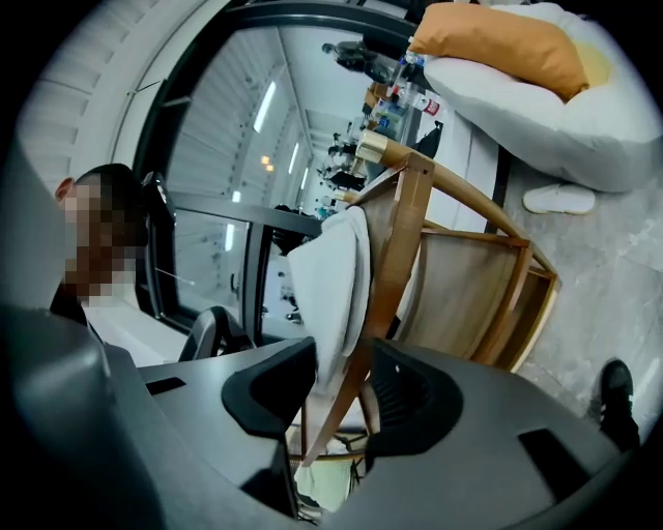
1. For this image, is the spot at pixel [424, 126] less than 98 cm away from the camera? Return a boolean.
true
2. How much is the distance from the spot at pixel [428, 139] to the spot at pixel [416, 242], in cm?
Estimated: 66.3 cm.
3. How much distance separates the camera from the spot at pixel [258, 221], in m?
Roughly 0.652 m from the viewpoint.
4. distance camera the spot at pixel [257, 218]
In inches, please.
Looks like 25.6 in.
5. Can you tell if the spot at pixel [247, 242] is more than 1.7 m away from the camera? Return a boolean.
false
